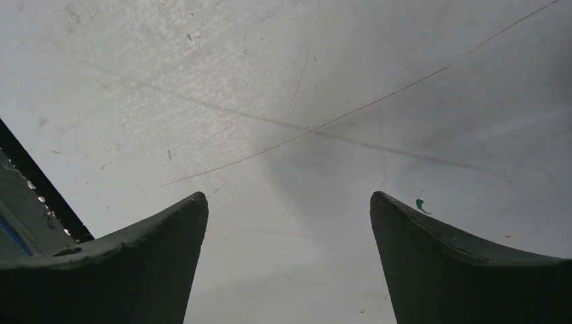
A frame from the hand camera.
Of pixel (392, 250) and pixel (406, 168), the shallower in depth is pixel (392, 250).
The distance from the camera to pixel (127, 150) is 0.20 m.
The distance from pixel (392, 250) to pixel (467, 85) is 0.09 m.
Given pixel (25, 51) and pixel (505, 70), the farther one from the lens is pixel (25, 51).
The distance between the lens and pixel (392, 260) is 0.12 m.
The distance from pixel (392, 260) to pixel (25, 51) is 0.25 m.
